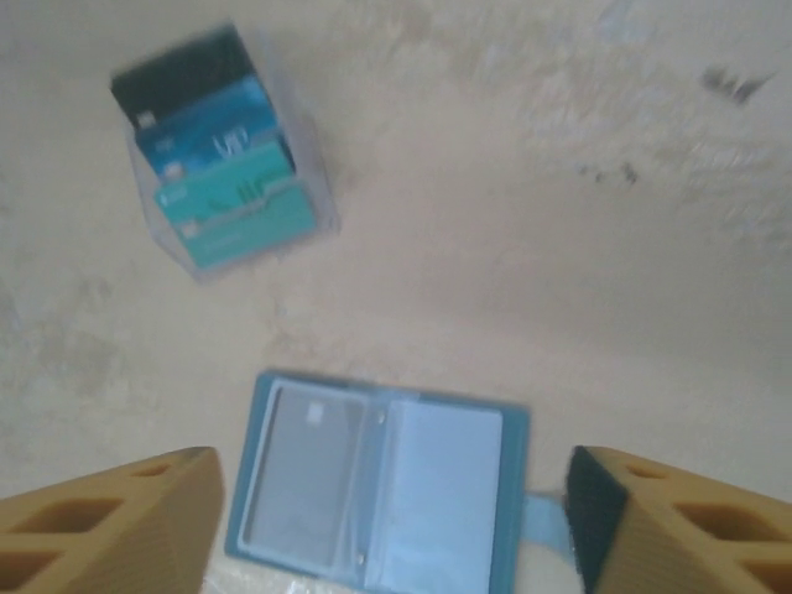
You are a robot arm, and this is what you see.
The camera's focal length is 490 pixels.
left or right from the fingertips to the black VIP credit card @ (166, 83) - left
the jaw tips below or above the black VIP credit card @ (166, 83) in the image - below
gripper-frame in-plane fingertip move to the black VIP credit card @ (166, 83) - left 14.4 cm, then up 5.4 cm
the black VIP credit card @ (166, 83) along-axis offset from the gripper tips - 25.5 cm
